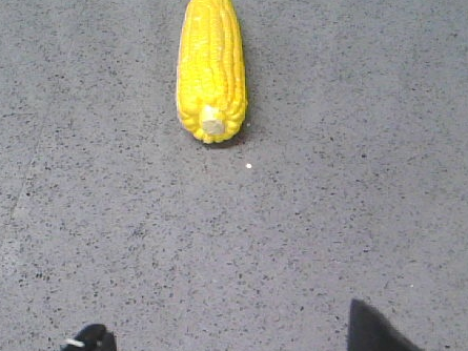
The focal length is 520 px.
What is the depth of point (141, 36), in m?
0.457
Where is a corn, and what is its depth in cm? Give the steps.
Location: (210, 68)
Edge pixels: (178, 62), (243, 62)
Size in pixels = 243 − 178 = 65 px
True size ≈ 4.7 cm
Depth = focal length × true size ÷ size in pixels = 520 × 4.7 ÷ 65 = 37.6 cm
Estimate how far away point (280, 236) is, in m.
0.330
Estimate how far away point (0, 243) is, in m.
0.327
